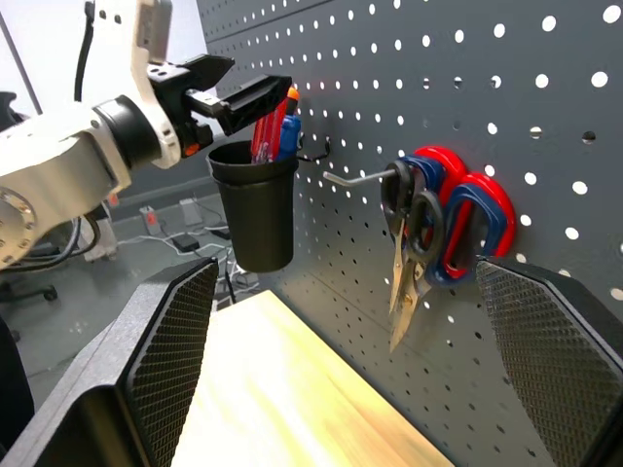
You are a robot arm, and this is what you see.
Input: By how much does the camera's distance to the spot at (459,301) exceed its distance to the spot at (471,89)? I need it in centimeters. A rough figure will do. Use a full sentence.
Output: The spot at (459,301) sits deeper in the scene than the spot at (471,89), by 6 cm.
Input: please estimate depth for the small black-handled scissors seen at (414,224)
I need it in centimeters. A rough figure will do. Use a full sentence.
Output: The small black-handled scissors seen at (414,224) has a depth from the camera of 23 cm.
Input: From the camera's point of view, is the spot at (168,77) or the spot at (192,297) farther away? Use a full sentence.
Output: Between the spot at (192,297) and the spot at (168,77), the more distant from the lens is the spot at (168,77).
